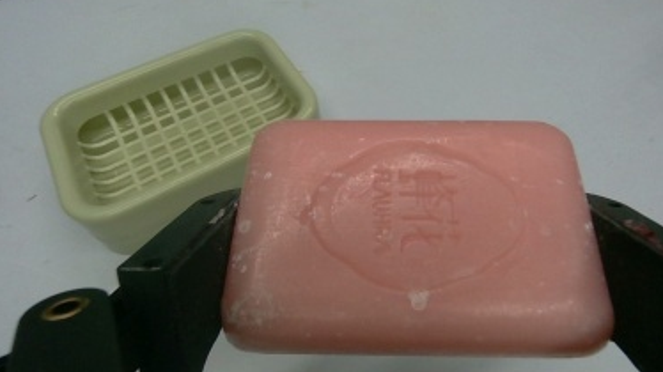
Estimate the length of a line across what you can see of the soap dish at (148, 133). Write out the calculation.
Actual span ≈ 12.3 cm
Opposite edges: (59, 198), (285, 58)
Span in the image = √((285 - 59)² + (198 - 58)²) = 266 px
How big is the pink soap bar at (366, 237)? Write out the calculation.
Actual span ≈ 7.3 cm
Opposite edges: (235, 236), (595, 239)
Span in the image = √((595 - 235)² + (239 - 236)²) = 360 px
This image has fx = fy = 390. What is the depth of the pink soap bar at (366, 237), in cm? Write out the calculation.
Depth = focal length × actual span / span in the image = 390 × 7.3 / 360 = 7.9 cm
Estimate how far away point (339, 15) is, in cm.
27.4
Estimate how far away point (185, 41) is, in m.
0.259
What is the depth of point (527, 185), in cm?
8.1
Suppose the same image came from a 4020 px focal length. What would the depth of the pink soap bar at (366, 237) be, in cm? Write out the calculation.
Depth = focal length × actual span / span in the image = 4020 × 7.3 / 360 = 81.5 cm
